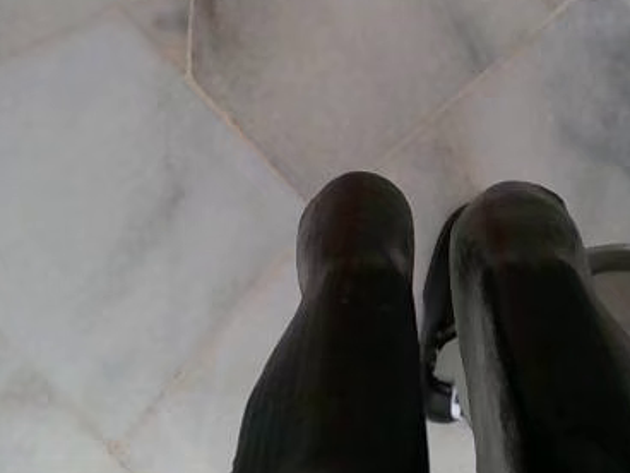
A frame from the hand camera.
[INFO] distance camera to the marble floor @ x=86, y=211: 0.662 meters.
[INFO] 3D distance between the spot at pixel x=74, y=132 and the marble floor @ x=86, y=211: 0.073 meters.
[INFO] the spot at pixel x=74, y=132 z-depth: 0.657 meters.
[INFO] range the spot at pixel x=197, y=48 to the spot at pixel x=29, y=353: 0.322 meters.
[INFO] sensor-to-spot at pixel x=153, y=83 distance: 0.646 meters.
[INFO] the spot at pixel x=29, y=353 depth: 0.678 meters.
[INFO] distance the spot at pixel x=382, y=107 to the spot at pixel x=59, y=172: 0.303 meters.
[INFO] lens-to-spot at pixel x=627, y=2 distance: 0.599 meters.
